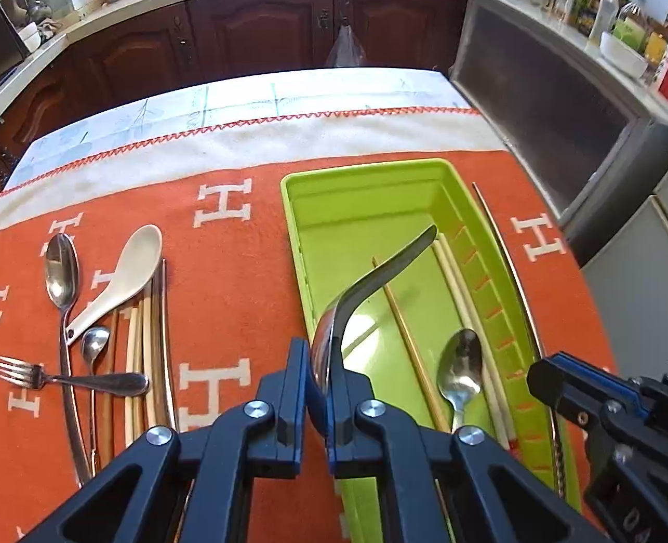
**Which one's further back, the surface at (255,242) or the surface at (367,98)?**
surface at (367,98)

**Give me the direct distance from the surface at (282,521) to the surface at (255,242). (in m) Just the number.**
0.185

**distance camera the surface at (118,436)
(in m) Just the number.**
0.149

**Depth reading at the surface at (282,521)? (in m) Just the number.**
0.135

